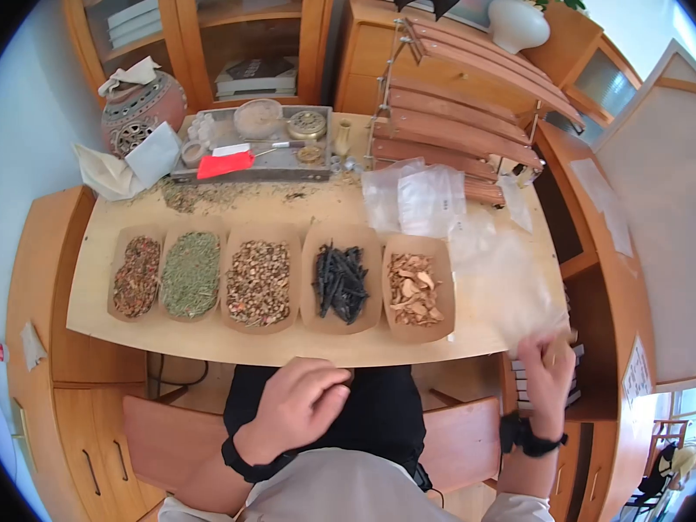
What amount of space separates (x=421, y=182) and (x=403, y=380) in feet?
1.508

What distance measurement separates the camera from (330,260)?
1.356 feet

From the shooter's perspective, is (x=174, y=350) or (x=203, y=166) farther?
(x=203, y=166)

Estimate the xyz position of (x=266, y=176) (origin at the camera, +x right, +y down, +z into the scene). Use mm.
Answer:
(-147, -152, 450)

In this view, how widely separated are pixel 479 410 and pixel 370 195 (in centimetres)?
66.3

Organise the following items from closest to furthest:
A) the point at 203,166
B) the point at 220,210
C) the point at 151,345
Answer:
the point at 151,345 < the point at 203,166 < the point at 220,210

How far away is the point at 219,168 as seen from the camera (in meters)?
0.405

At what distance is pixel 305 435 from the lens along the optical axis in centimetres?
24.2

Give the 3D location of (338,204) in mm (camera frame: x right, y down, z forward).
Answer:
(-17, -100, 472)

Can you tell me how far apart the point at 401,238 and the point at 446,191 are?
127 millimetres

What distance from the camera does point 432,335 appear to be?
38.3 cm

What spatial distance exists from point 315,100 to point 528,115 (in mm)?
593

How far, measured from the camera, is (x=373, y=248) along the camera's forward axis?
0.428 metres

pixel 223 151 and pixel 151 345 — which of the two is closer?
pixel 151 345

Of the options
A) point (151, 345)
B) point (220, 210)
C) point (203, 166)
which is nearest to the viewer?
point (151, 345)

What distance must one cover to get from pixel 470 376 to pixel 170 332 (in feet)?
4.277

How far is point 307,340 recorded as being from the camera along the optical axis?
14.38 inches

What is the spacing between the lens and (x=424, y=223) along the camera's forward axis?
0.439m

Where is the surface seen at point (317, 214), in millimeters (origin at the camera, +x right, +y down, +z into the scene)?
(-52, -79, 458)

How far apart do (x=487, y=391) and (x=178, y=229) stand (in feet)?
4.467

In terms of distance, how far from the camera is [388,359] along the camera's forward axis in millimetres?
386

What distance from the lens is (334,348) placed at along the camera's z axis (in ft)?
1.212
